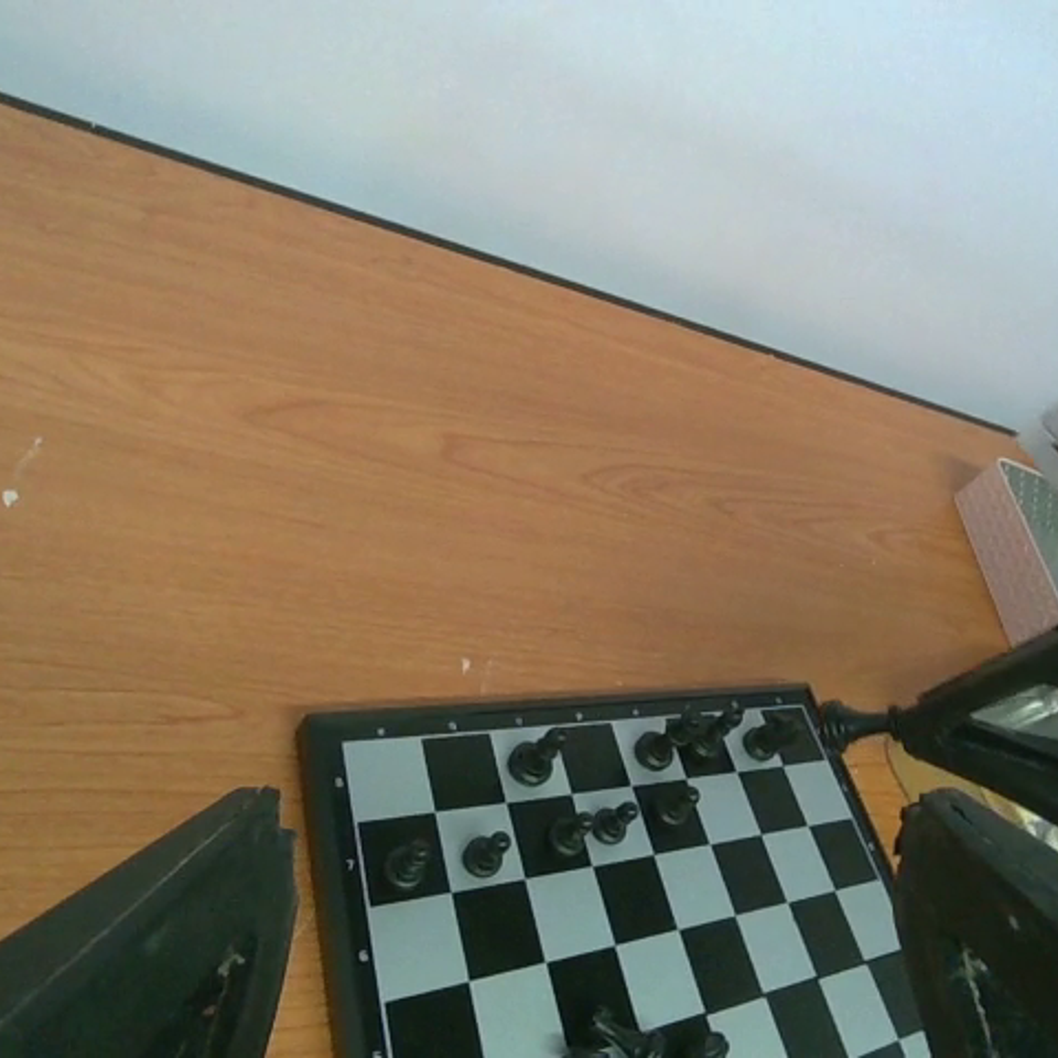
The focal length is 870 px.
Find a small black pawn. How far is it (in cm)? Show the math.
Position in the image: (404, 869)
Endpoints: (396, 886), (420, 838)
Apparent span = sqrt((420 - 396)**2 + (886 - 838)**2) = 54 px
Physical span ~ 2.0 cm
Depth = focal length * physical span / apparent span = 870 * 2.0 / 54 = 32.2 cm
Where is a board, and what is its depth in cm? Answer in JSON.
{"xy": [737, 924], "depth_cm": 37.2}
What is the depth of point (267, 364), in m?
0.47
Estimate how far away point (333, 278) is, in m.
0.54
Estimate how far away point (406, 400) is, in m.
0.50
